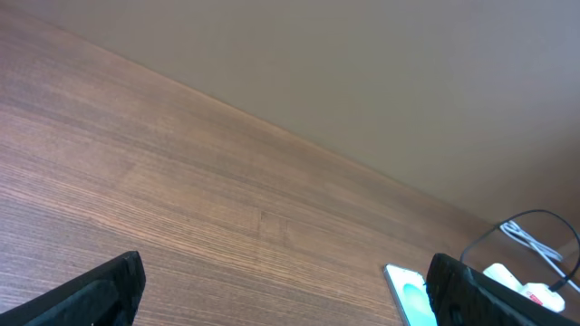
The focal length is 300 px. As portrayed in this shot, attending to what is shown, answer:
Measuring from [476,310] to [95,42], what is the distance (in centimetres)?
66.1

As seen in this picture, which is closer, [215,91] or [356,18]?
[356,18]

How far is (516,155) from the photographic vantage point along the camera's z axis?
27.44 inches

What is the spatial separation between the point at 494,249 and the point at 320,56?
58.7 centimetres

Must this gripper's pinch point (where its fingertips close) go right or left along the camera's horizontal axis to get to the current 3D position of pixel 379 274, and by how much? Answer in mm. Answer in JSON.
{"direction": "right", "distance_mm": 122}

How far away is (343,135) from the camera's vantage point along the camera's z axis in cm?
64.9

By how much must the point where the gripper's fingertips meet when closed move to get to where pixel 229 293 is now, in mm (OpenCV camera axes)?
(-55, 87, 176)

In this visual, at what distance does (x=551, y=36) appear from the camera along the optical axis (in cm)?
55.2

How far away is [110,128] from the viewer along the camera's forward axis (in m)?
0.37

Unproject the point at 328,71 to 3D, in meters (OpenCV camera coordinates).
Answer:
(0.074, -0.181, 0.572)

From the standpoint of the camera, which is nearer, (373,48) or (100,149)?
(100,149)

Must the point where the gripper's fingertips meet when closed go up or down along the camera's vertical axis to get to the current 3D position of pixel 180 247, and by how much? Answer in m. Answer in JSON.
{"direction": "down", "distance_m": 0.048}

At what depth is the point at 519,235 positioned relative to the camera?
0.80 meters

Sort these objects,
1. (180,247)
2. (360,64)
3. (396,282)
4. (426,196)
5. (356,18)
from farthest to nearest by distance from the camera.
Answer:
(426,196), (360,64), (356,18), (396,282), (180,247)

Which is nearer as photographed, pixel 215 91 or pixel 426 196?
pixel 215 91

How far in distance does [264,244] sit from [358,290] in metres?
0.13

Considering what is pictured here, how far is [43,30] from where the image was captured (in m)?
0.48

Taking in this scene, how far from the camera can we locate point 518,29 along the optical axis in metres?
0.54

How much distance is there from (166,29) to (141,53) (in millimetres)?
69

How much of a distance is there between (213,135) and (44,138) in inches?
8.60

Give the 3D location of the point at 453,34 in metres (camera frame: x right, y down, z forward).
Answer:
(0.305, -0.241, 0.544)

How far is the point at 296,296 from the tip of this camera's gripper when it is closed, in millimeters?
235

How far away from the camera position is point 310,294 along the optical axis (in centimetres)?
31.6

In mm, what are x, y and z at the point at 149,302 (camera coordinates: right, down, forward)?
(-113, 110, 232)

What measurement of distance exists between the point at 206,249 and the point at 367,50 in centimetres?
45.9

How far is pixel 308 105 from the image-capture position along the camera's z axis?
1.998 feet

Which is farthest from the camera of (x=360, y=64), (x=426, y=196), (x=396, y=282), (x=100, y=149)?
(x=426, y=196)
